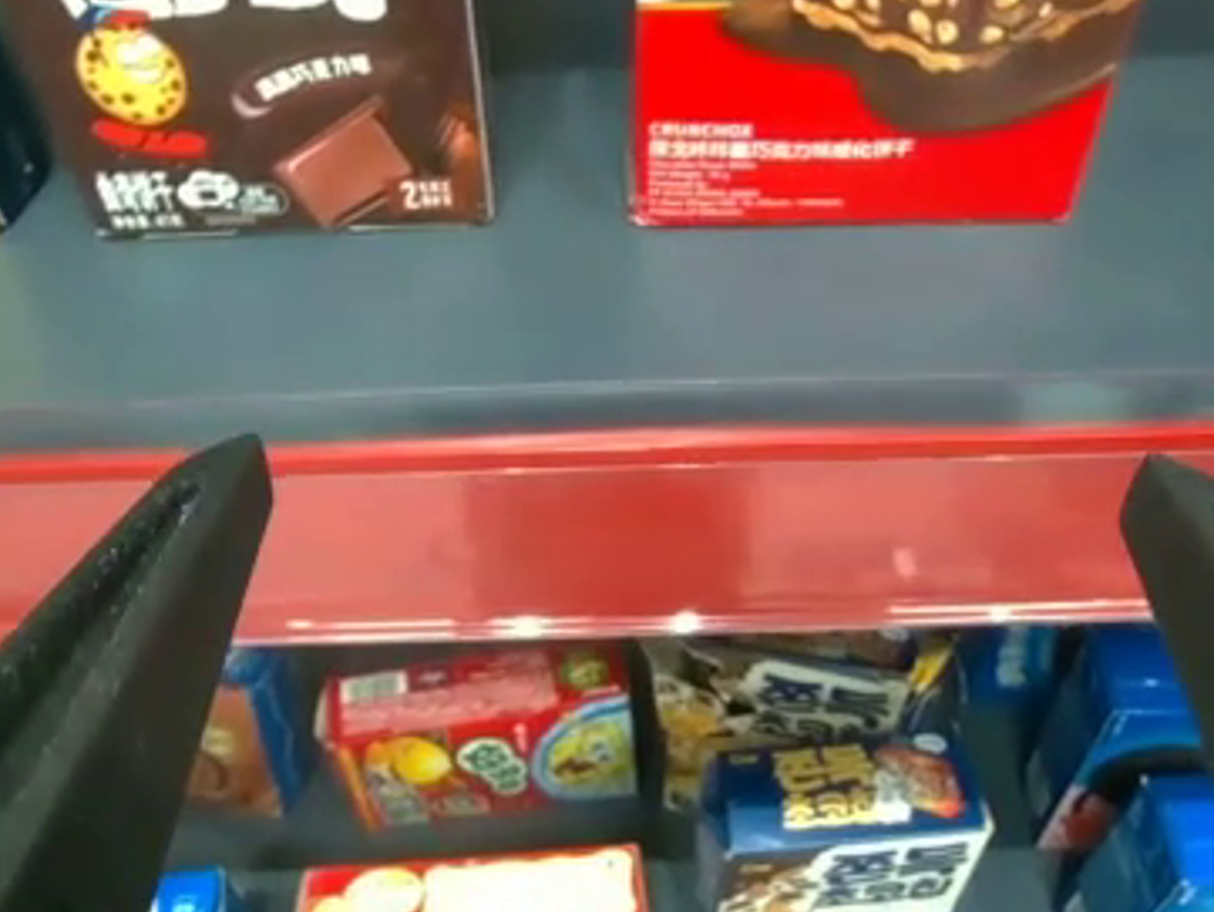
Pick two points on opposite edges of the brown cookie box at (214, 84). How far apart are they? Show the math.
Physical size ≈ 9.2 cm
Opposite edges: (28, 84), (479, 84)
Size in the image = 479 - 28 = 451 px
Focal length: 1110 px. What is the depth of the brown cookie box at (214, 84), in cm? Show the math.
Distance = focal length · physical size / size in the image = 1110 · 9.2 / 451 = 22.6 cm
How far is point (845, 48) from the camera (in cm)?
21.7
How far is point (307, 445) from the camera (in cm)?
21.1
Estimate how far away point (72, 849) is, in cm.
8.1
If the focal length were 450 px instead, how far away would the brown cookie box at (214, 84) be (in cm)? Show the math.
Distance = focal length · physical size / size in the image = 450 · 9.2 / 451 = 9.2 cm
